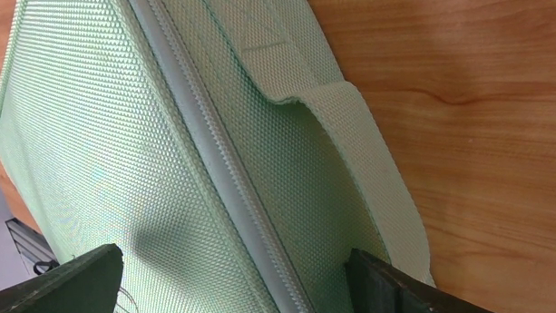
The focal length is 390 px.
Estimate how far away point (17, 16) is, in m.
0.161
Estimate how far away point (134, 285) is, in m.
0.175
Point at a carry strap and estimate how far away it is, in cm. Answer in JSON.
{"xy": [333, 101], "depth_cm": 12.9}
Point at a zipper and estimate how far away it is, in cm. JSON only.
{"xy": [239, 199], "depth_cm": 11.6}
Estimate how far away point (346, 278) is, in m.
0.136
